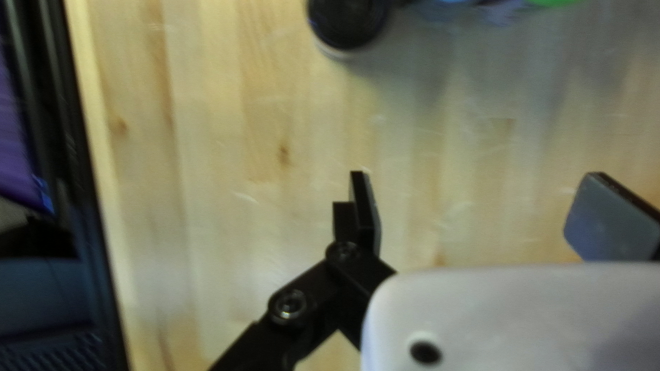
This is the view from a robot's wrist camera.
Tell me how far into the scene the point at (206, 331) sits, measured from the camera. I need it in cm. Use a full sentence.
The point at (206, 331) is at a depth of 36.2cm.
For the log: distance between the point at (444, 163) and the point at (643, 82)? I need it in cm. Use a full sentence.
The point at (444, 163) and the point at (643, 82) are 17.4cm apart.
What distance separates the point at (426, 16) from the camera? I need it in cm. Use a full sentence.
The depth of the point at (426, 16) is 28.7cm.
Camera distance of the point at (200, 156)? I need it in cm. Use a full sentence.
The estimated depth of the point at (200, 156) from the camera is 31.3cm.
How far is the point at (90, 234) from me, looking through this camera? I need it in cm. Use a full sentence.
The distance between the camera and the point at (90, 234) comes out to 32.9cm.
